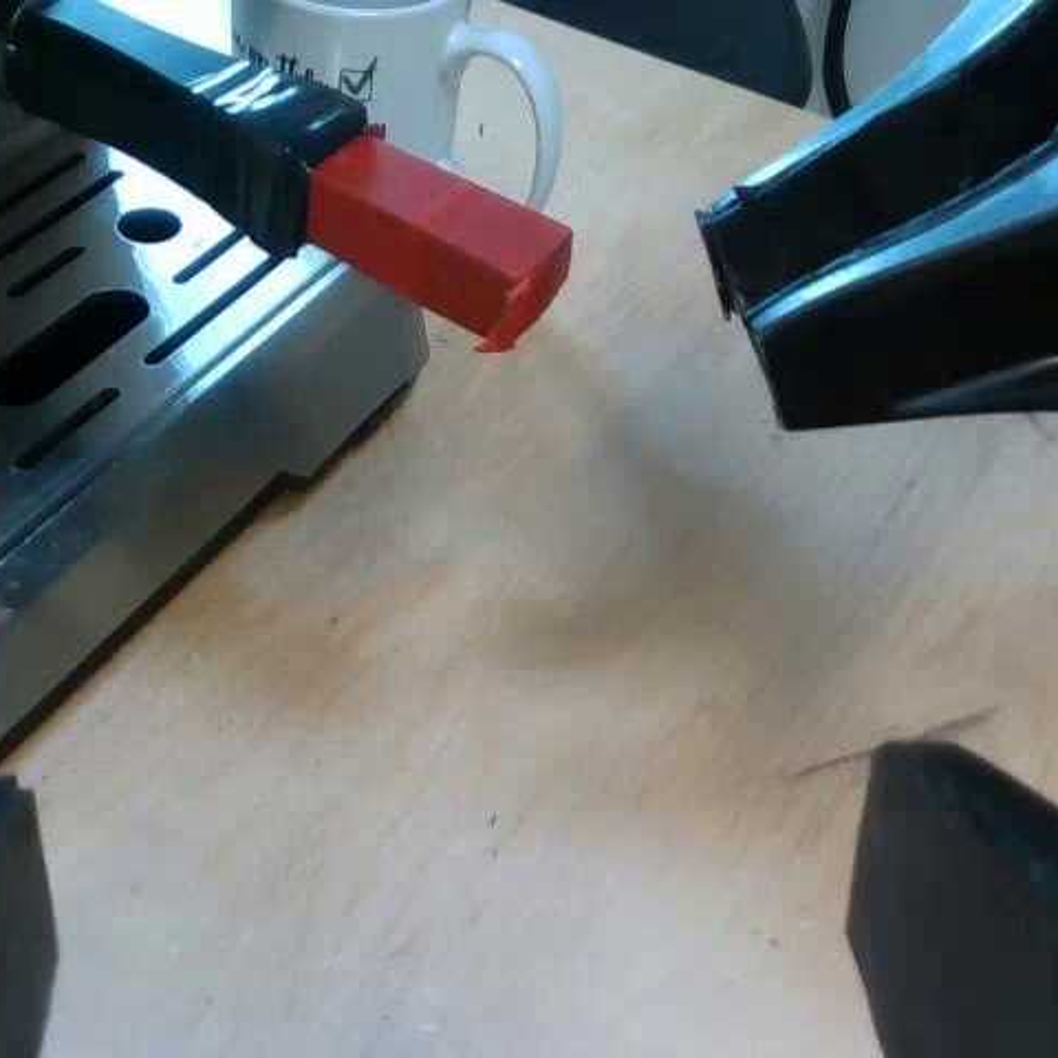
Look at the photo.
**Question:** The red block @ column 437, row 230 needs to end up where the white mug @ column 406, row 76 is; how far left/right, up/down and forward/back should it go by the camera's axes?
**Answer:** Left by 0.2 inches, up by 4.0 inches, forward by 8.2 inches.

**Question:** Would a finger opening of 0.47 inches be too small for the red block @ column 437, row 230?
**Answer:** Yes.

